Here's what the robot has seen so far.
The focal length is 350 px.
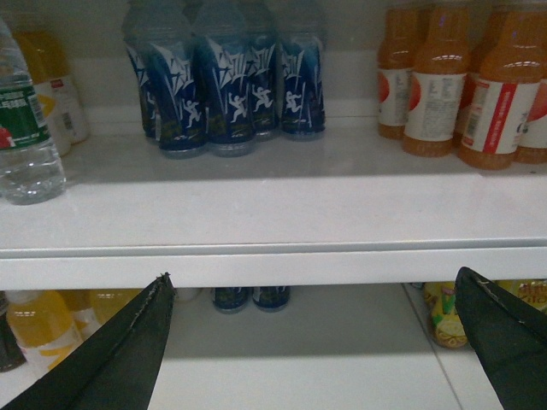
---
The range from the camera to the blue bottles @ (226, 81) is 418mm.
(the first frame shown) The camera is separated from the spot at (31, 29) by 463mm.
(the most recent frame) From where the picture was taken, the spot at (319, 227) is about 314mm away.
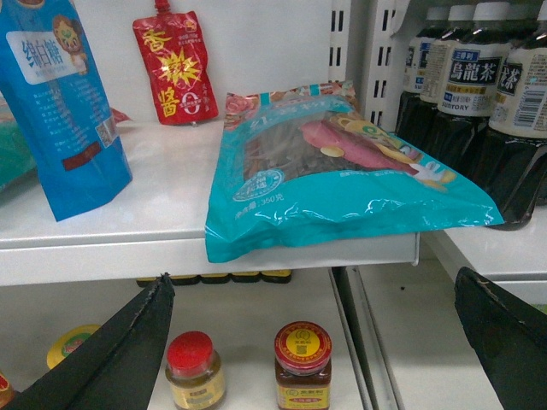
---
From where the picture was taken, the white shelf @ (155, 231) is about 263mm away.
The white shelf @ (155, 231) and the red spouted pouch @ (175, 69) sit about 332mm from each other.
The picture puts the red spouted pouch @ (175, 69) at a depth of 499mm.
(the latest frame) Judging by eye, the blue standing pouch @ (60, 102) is 260mm from the camera.
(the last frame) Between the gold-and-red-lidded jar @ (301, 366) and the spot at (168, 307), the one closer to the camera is the spot at (168, 307).
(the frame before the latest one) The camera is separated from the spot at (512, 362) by 79mm.
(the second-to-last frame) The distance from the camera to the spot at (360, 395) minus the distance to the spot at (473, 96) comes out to 78mm.
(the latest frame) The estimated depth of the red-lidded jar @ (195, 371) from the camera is 397mm.
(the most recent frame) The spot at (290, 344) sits 416mm from the camera.
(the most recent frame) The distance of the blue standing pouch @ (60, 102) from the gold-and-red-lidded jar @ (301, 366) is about 351mm.
